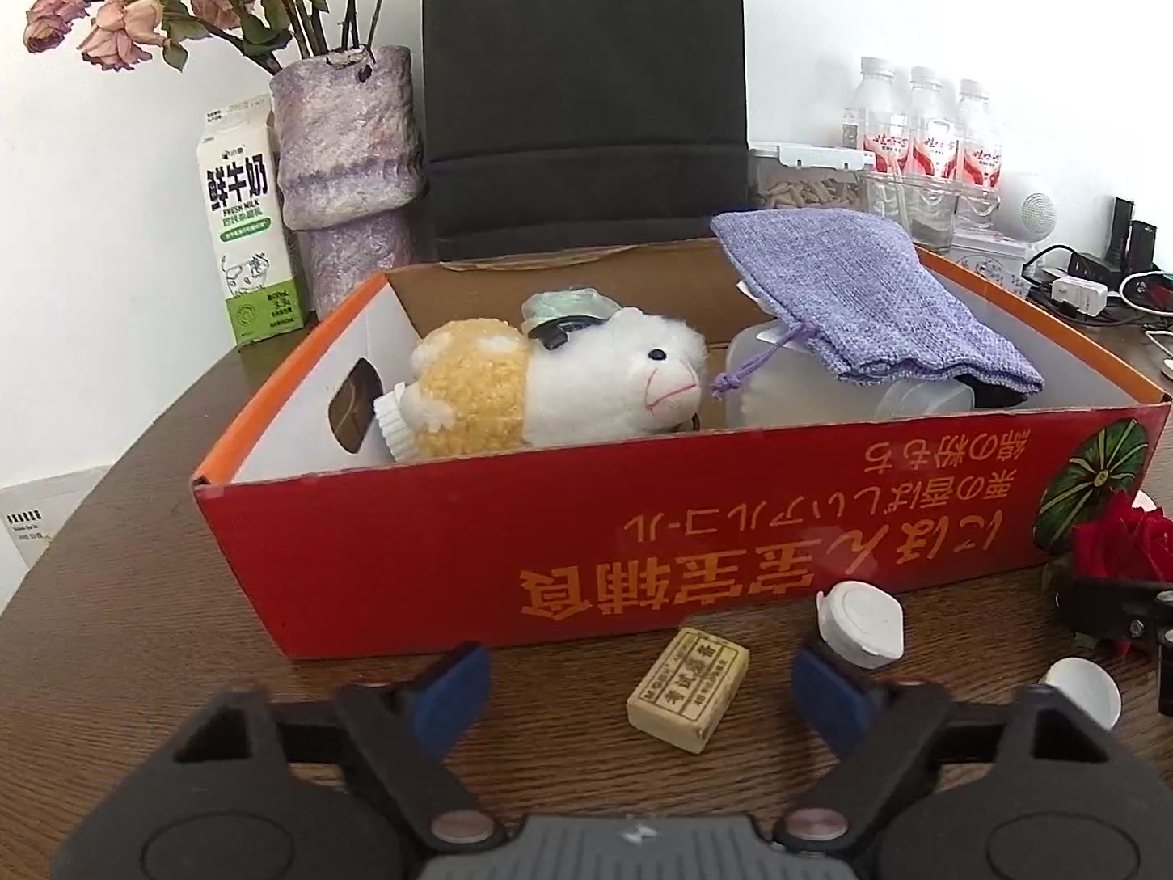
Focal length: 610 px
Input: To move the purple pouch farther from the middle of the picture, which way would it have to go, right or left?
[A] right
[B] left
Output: A
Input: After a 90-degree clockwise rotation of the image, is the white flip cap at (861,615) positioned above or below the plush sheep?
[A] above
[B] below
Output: B
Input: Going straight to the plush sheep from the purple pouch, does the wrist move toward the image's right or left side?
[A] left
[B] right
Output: A
